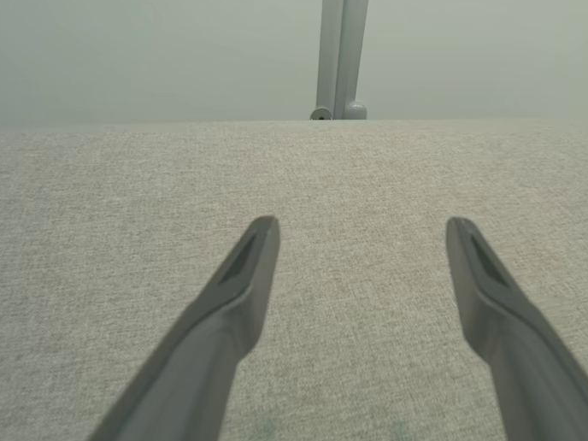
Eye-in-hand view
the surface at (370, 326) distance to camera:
17.9 centimetres
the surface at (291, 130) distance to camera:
34.8 centimetres
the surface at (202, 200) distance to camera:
24.8 centimetres
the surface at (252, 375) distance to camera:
16.2 centimetres
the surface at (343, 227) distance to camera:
23.0 centimetres
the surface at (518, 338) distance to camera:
6.8 centimetres
